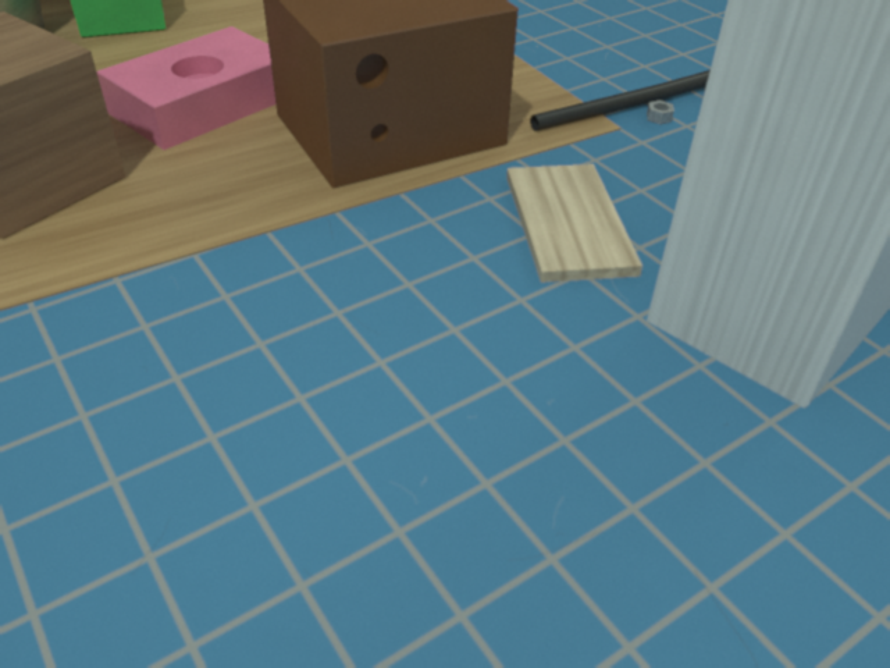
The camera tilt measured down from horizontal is 43 deg.
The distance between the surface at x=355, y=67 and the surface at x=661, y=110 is 13cm.
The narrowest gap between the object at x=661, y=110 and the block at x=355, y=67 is 6cm.
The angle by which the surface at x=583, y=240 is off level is 0 deg.
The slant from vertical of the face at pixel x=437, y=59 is 0 deg.
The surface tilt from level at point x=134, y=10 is 90 deg.
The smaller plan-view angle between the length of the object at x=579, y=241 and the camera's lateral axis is 83 deg.
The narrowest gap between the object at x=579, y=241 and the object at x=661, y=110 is 5cm.
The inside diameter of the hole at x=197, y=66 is 2cm.
